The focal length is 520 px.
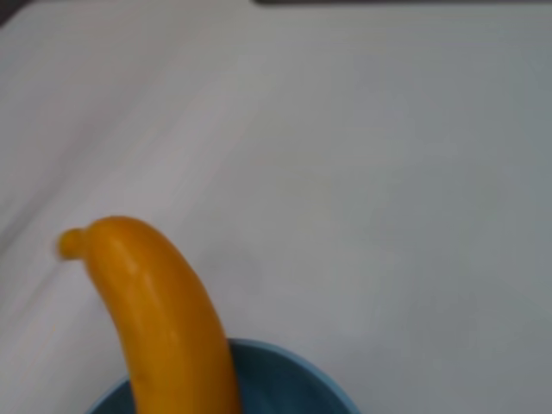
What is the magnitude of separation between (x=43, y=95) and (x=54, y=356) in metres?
0.36

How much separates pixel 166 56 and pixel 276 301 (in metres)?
0.35

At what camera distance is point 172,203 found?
0.42 metres

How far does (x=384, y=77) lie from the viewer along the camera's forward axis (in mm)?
422

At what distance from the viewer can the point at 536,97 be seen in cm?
35.4

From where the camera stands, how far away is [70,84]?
60.5 cm

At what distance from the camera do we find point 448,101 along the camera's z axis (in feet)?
1.25

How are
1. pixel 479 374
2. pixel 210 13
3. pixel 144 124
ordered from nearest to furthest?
pixel 479 374, pixel 144 124, pixel 210 13

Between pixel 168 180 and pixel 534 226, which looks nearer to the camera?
pixel 534 226

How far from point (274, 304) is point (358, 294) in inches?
2.09

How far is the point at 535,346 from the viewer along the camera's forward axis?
0.26 meters

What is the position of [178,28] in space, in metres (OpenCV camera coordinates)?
(-0.118, -0.203, 0.596)

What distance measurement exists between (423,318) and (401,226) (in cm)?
6.4

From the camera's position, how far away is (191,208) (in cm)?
40.6

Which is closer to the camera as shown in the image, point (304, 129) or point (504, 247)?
point (504, 247)

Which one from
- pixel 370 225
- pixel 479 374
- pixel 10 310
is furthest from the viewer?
pixel 10 310

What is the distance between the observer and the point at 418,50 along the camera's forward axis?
426 millimetres

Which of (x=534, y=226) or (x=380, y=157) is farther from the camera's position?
(x=380, y=157)

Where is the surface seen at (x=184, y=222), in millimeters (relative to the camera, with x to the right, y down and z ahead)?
(-75, 11, 400)

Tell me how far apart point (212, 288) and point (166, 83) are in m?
0.27

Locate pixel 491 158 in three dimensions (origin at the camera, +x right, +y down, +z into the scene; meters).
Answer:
(0.134, -0.032, 0.338)

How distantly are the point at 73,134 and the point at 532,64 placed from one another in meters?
0.42

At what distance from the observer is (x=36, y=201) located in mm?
484
